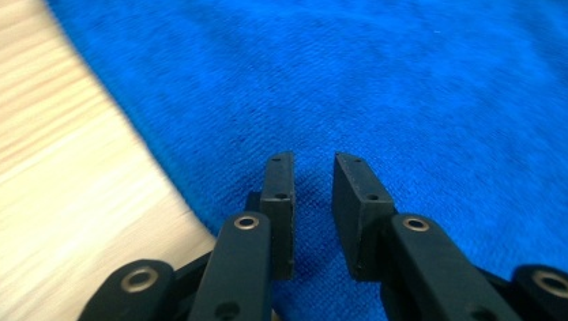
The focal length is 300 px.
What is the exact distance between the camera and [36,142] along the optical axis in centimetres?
11.2

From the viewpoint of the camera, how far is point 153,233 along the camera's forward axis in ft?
0.349

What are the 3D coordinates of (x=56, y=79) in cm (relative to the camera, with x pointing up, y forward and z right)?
(3.4, 12.3, -9.6)

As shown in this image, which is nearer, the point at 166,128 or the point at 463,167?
the point at 166,128

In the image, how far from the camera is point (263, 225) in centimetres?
6.8

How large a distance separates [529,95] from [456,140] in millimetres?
71

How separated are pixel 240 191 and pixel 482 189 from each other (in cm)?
13.8

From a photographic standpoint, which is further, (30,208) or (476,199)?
(476,199)

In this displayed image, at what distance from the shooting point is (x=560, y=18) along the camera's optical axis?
20.5 centimetres

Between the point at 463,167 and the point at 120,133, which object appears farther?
the point at 463,167

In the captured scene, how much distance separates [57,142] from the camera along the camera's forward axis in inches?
4.47

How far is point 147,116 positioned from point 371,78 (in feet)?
0.420

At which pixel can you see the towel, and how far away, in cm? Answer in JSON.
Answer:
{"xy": [405, 79], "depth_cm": 18.3}

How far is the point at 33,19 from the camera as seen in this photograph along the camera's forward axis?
5.23 inches

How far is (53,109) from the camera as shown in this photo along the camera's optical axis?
0.118 m

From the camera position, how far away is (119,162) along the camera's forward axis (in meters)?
0.114

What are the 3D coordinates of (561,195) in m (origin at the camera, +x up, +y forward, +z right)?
(-0.020, 0.166, 0.157)

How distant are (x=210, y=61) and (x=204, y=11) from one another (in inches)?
1.05
